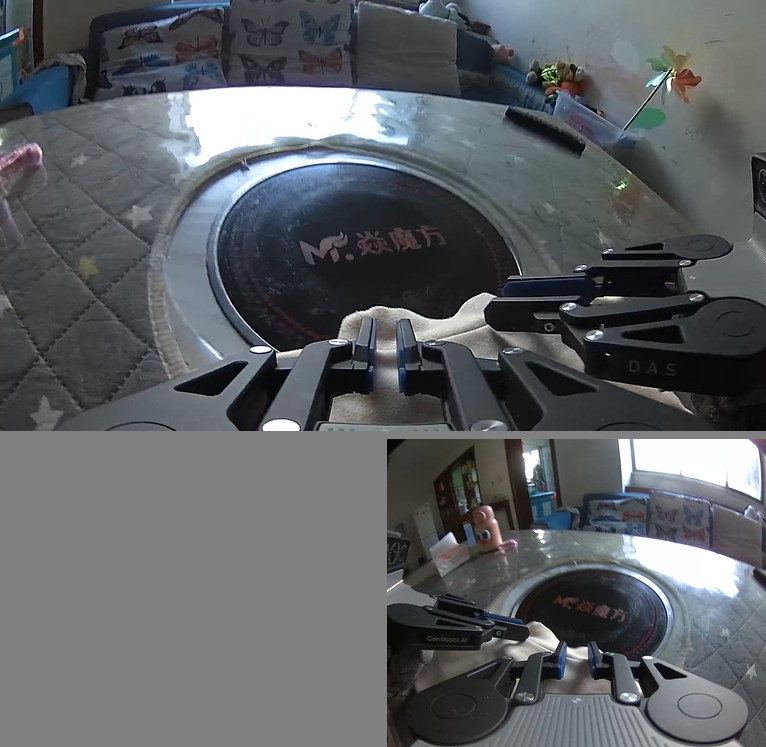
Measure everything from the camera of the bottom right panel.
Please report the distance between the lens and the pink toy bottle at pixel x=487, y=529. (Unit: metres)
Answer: 0.469 metres.
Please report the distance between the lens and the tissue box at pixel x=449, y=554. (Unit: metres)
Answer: 0.422 metres.
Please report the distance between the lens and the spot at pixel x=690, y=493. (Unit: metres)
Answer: 1.625 metres.
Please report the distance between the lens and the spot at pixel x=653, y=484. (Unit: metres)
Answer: 1.800 metres.
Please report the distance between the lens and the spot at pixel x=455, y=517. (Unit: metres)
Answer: 3.176 metres.
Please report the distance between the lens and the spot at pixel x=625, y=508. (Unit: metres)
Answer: 1.475 metres.
